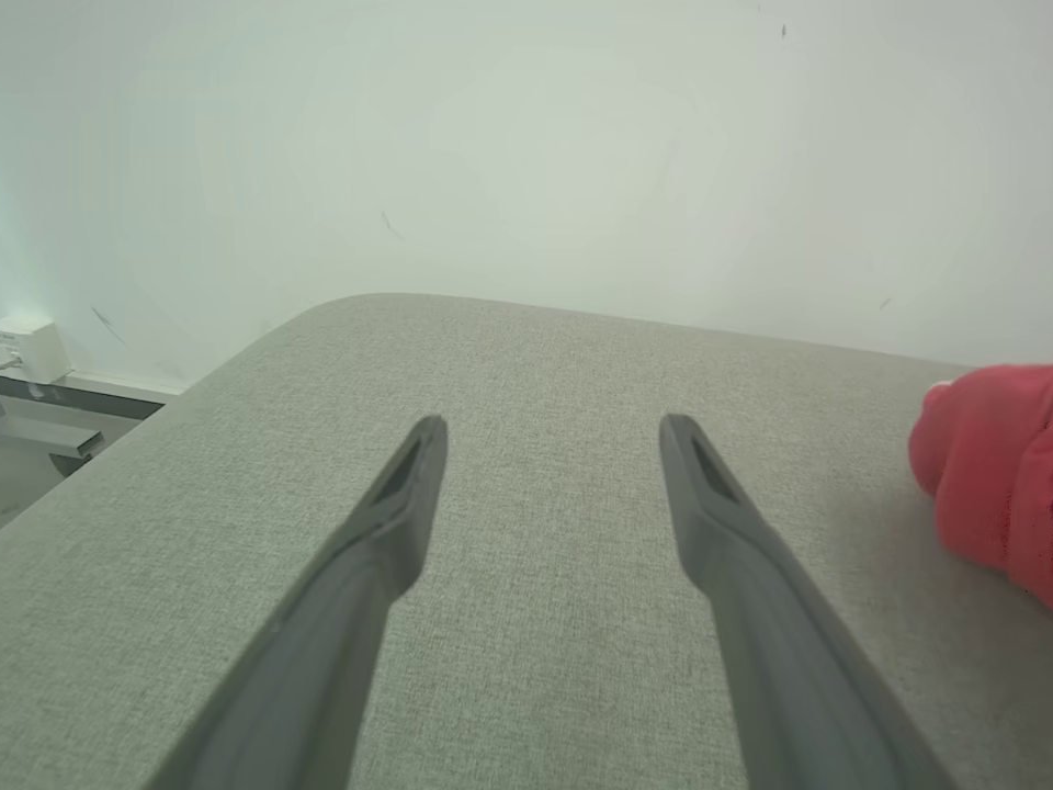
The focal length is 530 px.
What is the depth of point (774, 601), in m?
0.072
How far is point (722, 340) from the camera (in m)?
0.434
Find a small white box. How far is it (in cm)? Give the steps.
Pixel: (22, 336)
Endpoints: (16, 317), (40, 382)
Apparent span = √((40 − 16)² + (382 − 317)²) = 69 px
Real span ≈ 9.8 cm
Distance = focal length × real span / apparent span = 530 × 9.8 / 69 = 75.3 cm
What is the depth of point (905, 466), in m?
0.293
